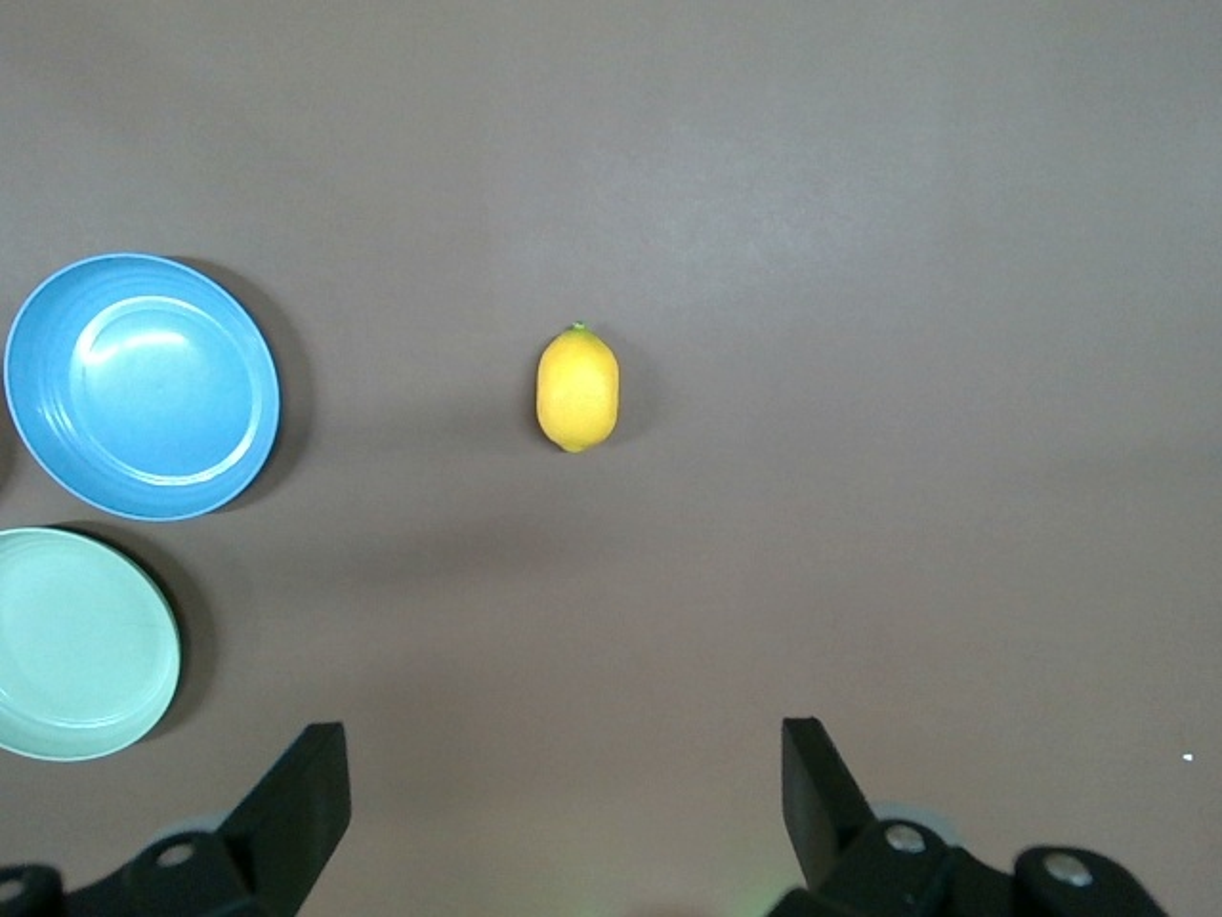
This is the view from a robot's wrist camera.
Locate the lemon in 3D relative to the camera. Output x, y, z in cm, where the axes are x right, y down, z forward. -> (-2.5, -6.3, 51.6)
